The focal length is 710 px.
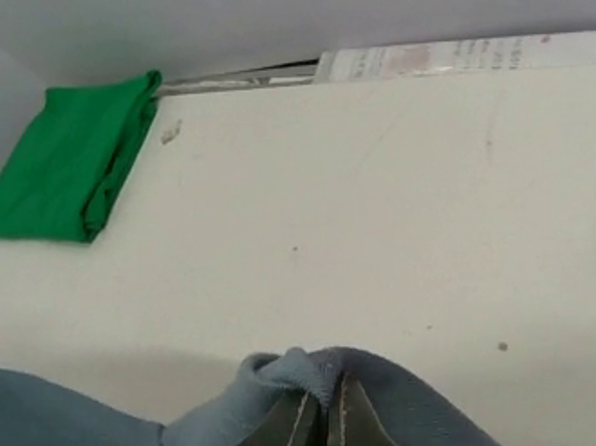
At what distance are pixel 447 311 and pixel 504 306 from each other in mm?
41

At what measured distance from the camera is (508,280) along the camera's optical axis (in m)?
0.451

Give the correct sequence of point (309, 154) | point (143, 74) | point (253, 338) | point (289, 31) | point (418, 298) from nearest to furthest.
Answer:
point (418, 298) → point (253, 338) → point (309, 154) → point (289, 31) → point (143, 74)

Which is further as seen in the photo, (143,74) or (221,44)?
(143,74)

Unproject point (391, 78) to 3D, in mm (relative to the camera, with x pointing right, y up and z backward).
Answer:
(83, 125, -634)

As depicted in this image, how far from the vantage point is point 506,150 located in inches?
19.92

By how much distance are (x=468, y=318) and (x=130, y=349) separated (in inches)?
12.83

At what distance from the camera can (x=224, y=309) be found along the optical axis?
1.953 ft

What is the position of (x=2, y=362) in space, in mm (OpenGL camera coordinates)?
(-310, -148, -759)

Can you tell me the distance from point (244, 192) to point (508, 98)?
0.251 m

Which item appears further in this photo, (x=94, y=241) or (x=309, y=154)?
(x=94, y=241)

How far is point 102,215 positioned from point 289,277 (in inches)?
11.22

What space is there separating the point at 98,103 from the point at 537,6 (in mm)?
520

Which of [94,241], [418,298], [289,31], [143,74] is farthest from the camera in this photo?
[143,74]

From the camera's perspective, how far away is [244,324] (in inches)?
22.57

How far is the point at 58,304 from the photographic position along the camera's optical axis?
74.7 centimetres

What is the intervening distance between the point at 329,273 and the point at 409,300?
0.080m

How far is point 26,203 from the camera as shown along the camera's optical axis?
2.762 ft

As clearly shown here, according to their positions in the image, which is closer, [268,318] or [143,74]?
[268,318]

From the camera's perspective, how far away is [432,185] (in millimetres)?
531

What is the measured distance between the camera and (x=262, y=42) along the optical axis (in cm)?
72.9

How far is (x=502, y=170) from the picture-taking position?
1.636ft

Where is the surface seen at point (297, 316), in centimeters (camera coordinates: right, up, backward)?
(0.0, -7.3, -54.3)
